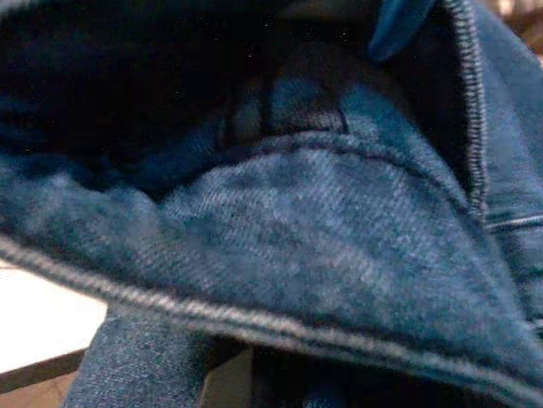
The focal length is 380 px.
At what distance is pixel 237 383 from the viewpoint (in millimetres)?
64

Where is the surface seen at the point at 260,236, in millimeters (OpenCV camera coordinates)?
(-2, 5, 62)

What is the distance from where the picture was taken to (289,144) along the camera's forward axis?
69 millimetres

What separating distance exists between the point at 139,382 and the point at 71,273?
4.9 centimetres

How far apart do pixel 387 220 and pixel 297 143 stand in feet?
0.069

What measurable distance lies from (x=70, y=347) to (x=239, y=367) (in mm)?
223

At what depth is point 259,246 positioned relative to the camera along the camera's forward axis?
6.1cm

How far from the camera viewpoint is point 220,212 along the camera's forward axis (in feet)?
0.215

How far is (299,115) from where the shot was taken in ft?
0.234

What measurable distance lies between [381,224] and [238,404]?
1.50 inches

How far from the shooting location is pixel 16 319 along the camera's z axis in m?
0.273

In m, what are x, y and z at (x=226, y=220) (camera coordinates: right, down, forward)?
(-0.008, 0.003, 0.064)

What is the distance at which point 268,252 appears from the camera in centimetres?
6.1

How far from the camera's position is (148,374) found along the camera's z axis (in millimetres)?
92

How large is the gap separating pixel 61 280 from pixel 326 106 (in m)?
0.053

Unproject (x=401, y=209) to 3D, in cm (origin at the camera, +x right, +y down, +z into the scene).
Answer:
(2.2, 0.1, 6.2)

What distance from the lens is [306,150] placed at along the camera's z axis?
6.7 cm

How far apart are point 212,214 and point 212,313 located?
0.057ft
